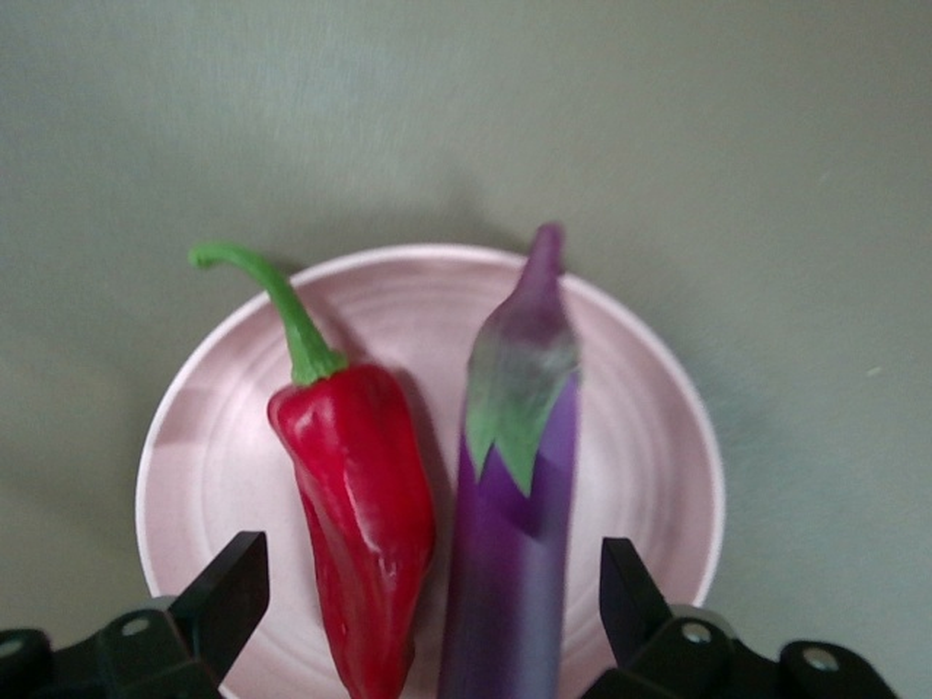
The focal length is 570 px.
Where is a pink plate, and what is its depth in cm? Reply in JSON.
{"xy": [405, 306], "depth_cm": 18.8}
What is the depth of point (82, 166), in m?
0.181
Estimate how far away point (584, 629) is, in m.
0.226
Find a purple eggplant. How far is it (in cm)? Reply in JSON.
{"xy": [503, 632], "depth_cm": 16.1}
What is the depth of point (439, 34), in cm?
17.7
